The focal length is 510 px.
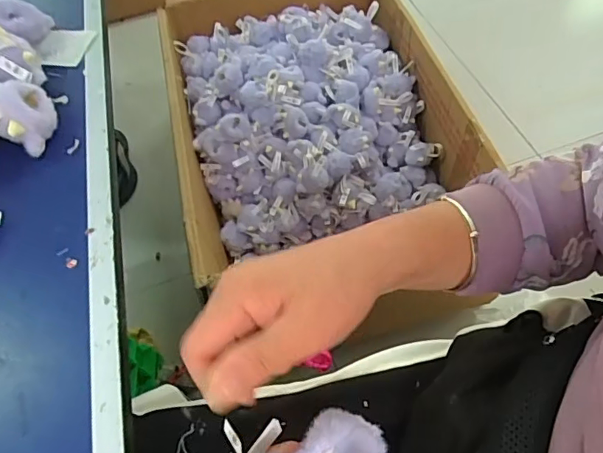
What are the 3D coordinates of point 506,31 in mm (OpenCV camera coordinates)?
(590, -562, 1416)

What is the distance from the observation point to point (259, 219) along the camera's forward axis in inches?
38.13

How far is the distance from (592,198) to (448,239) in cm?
11.2

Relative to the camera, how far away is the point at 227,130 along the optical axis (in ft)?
3.06

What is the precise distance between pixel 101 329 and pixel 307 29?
83.1cm

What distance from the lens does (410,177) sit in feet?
3.13

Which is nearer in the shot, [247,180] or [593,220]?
[593,220]

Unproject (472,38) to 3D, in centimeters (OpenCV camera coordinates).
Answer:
(49.5, -54.0, 142.4)

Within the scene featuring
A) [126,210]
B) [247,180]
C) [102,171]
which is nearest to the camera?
[102,171]

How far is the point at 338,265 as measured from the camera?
0.917ft

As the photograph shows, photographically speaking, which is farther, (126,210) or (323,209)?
(126,210)

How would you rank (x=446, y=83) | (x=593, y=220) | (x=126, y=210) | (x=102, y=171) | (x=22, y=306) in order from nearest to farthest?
(x=593, y=220)
(x=22, y=306)
(x=102, y=171)
(x=446, y=83)
(x=126, y=210)

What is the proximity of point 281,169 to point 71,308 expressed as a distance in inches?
24.06

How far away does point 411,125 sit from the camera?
989 mm

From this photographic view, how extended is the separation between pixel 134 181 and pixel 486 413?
1002mm

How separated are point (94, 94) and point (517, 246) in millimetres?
418

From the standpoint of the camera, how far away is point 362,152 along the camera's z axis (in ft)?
3.07

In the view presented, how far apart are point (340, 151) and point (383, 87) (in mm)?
164

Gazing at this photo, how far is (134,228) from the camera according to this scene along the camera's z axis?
109.9 centimetres

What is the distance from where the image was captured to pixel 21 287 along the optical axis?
40.4 centimetres

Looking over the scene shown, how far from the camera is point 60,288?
0.40 meters

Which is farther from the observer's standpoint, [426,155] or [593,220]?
[426,155]

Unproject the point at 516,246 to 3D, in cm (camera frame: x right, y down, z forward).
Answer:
(14.9, 1.4, 33.8)
